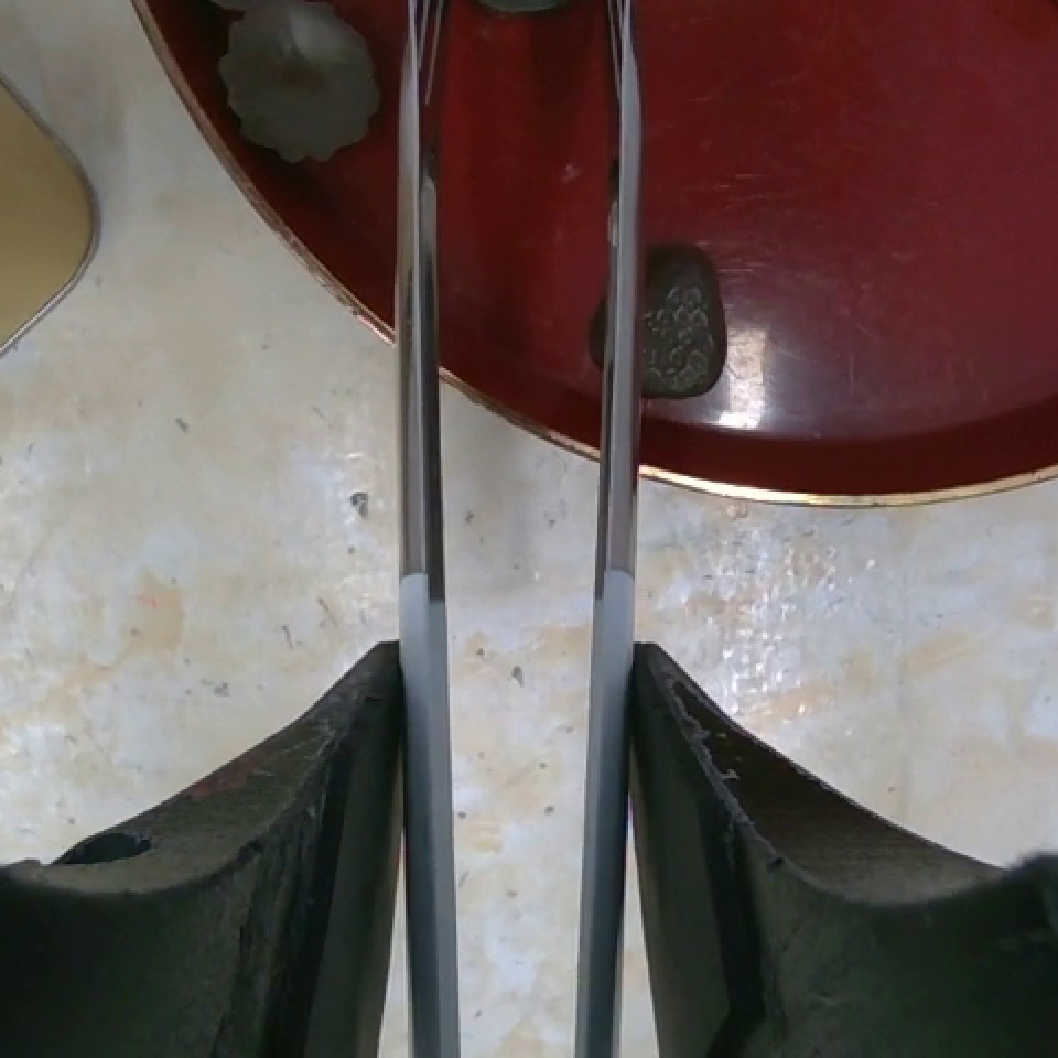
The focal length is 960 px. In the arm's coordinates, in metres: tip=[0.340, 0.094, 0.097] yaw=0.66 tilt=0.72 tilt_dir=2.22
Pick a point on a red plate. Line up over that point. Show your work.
Red plate: at (913, 153)
Spot straight below the gripper: (525, 569)
Error right in the image ~ 0.086 m
Error up in the image ~ 0.094 m
Image right, in the arm's axes = (cos(yaw), sin(yaw)) = (cos(0.66), sin(0.66)) = (0.790, 0.613)
Image up, in the arm's axes = (-sin(yaw), cos(yaw)) = (-0.613, 0.790)
Move = error right * image right + error up * image up = 0.086 * (0.790, 0.613) + 0.094 * (-0.613, 0.790) = (0.010, 0.127) m
Goal = tip + move = (0.340, 0.094) + (0.010, 0.127) = (0.350, 0.221) m
Length of the move = sqrt(0.010**2 + 0.127**2) = 0.127 m
Already lined up (within 0.02 m)? 0.127 >= 0.02, so no
